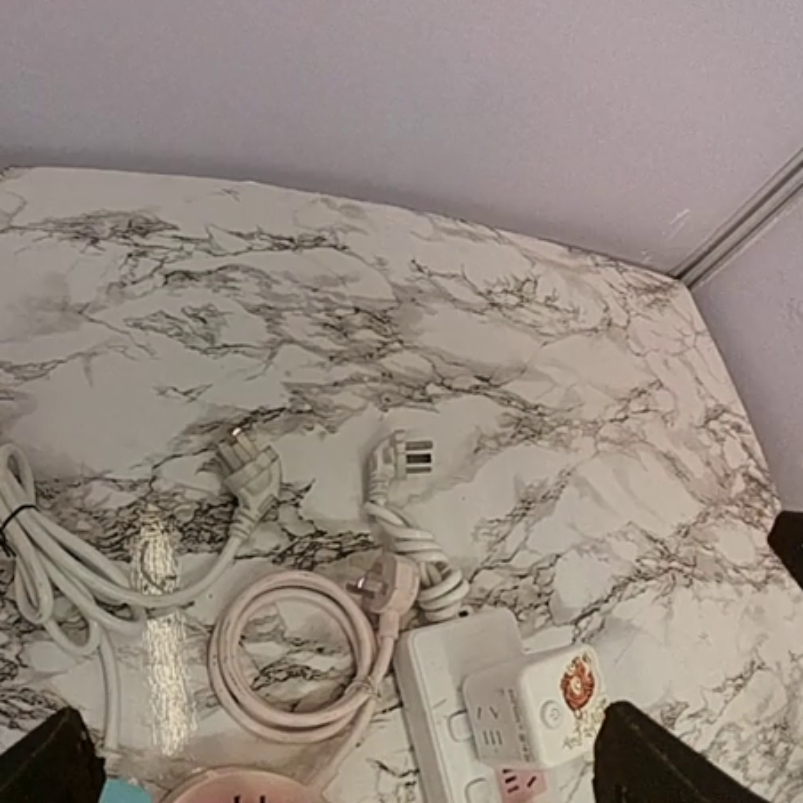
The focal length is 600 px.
Q: In the wrist camera image, does the plug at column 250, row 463 need to be moved right or left to be at the long white socket strip?
A: right
Q: In the frame, which way do you look from the long white socket strip to find the plug: down or up?
A: up
